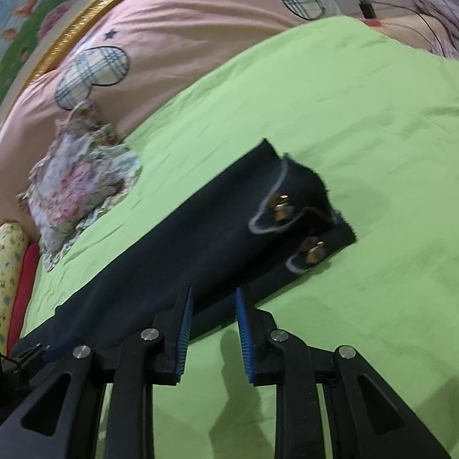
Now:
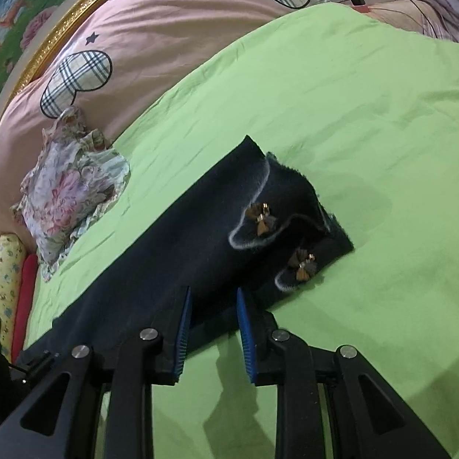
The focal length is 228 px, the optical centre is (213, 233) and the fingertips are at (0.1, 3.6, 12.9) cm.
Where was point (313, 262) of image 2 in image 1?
[322, 248]
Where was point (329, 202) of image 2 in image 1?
[336, 200]
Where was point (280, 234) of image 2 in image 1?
[294, 223]
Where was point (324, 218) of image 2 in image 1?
[331, 212]
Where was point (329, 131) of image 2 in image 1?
[337, 139]
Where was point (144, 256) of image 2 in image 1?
[153, 249]
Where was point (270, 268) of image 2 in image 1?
[281, 255]
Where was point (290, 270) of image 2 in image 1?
[301, 254]
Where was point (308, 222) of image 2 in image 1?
[318, 214]
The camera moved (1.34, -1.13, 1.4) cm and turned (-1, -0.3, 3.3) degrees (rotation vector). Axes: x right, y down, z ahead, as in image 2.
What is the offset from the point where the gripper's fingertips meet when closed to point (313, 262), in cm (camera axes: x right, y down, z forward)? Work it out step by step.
Match in image 1: (322, 248)
Lens distortion: too large to triangulate
Depth ≈ 11.2 cm
Right of the camera ≈ 5.3 cm
Down from the camera ≈ 1.5 cm
Offset = (right, down, depth) − fingertips = (5.3, 1.5, 11.2) − (0.1, 3.6, 12.9) = (5.2, -2.1, -1.7) cm
Would closing now pinch that exact spot? no
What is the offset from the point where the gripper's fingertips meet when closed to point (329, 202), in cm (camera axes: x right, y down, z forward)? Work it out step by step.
Match in image 1: (336, 200)
Lens distortion: too large to triangulate
Depth ≈ 13.3 cm
Right of the camera ≈ 7.5 cm
Down from the camera ≈ -2.0 cm
Offset = (right, down, depth) − fingertips = (7.5, -2.0, 13.3) − (0.1, 3.6, 12.9) = (7.4, -5.6, 0.4) cm
Would closing now pinch that exact spot? no
